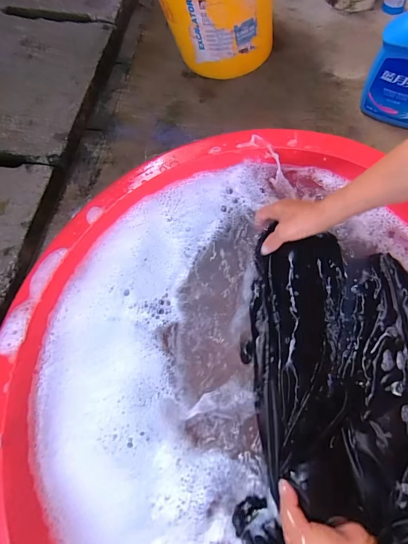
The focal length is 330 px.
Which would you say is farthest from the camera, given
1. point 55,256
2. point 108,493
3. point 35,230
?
point 35,230

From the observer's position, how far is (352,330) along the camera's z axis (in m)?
0.487

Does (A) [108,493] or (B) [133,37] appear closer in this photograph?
(A) [108,493]

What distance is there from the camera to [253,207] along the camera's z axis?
21.37 inches

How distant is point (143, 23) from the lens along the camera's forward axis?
0.978 meters

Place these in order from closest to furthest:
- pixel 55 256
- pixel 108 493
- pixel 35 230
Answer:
pixel 108 493 → pixel 55 256 → pixel 35 230

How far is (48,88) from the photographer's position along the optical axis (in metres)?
0.860

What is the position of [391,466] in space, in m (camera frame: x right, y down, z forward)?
(0.228, 0.224, 0.421)

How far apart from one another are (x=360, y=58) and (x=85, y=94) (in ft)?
2.465

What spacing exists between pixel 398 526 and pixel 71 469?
1.287 ft

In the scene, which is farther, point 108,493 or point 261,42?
point 261,42

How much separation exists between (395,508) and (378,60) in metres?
0.724

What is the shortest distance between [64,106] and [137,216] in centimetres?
47.7

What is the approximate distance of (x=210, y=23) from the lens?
2.170ft

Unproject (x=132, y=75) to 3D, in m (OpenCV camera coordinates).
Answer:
(-0.209, -0.581, 0.906)

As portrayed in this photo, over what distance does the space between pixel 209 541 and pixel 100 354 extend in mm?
258

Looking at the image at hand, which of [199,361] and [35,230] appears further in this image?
[35,230]

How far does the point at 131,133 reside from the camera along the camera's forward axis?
84.0 cm

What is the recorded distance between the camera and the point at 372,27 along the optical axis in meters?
0.773

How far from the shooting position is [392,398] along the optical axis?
0.451 m

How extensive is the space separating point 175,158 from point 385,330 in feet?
1.433

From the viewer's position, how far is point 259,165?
0.568 m

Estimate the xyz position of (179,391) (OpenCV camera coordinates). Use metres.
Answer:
(-0.025, 0.153, 0.519)
